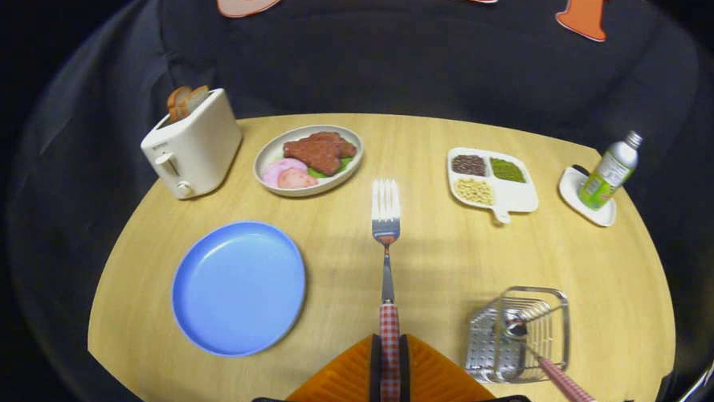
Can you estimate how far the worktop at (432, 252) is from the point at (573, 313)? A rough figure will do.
23cm

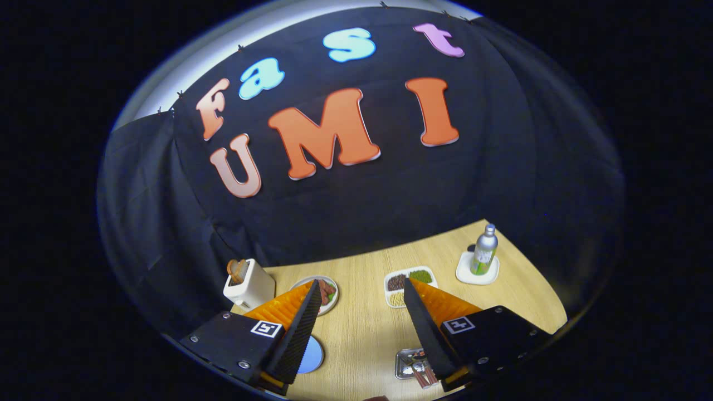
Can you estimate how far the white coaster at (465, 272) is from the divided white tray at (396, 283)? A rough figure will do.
22cm

